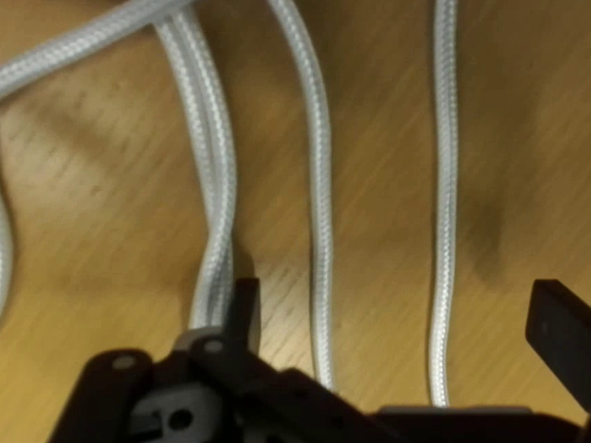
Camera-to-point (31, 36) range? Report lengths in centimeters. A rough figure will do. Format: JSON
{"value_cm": 13}
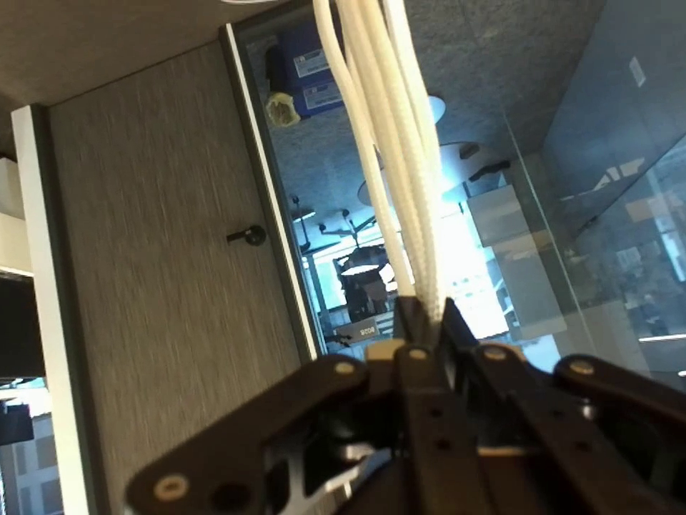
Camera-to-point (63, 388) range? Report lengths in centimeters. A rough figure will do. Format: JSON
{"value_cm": 213}
